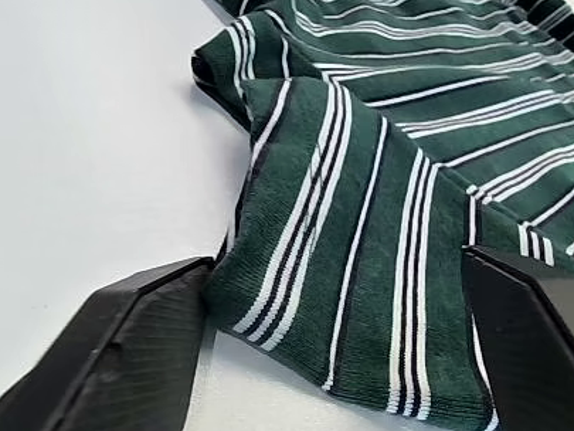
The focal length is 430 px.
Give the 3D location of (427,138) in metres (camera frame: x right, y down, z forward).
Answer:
(0.064, -0.035, 0.195)

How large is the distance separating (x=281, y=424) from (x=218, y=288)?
36 millimetres

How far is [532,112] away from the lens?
24.4cm

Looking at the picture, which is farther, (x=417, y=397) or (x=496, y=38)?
(x=496, y=38)

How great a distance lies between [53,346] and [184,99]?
0.416ft

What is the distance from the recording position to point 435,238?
0.131 m

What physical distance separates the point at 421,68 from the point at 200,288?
19.2 centimetres

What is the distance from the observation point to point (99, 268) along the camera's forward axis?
0.112 m

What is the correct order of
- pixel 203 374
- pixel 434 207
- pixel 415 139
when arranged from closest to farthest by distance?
1. pixel 203 374
2. pixel 434 207
3. pixel 415 139

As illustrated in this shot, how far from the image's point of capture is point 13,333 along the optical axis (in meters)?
0.097

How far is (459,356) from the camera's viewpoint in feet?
0.342

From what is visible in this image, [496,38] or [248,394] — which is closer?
[248,394]

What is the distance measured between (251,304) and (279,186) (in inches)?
1.28

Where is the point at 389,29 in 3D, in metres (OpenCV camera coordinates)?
(0.061, -0.110, 0.261)

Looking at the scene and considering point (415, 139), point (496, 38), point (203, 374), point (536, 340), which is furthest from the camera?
point (496, 38)

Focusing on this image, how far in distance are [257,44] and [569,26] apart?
0.330 m

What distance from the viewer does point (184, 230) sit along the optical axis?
130mm

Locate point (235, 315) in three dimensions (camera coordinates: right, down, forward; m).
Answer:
(-0.012, 0.023, 0.099)

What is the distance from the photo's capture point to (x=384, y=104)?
20.3 centimetres

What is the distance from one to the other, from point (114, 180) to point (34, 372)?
3.34 inches

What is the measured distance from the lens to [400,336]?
0.343ft

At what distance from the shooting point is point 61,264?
0.361ft

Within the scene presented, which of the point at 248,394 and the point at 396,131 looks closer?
the point at 248,394
